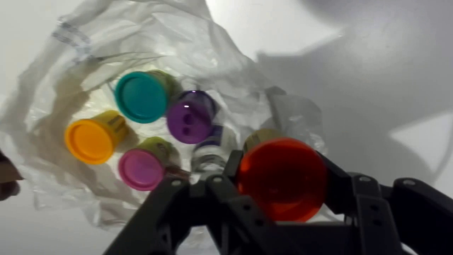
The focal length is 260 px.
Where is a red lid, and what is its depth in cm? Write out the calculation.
Pixel: (283, 180)
Edges: (251, 149), (319, 207)
Size in the image = √((319 - 251)² + (207 - 149)²) = 89 px
True size ≈ 5.3 cm
Depth = focal length · true size / size in the image = 260 · 5.3 / 89 = 15.5 cm
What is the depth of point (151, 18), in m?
0.239
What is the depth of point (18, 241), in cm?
41.9
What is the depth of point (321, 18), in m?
0.263
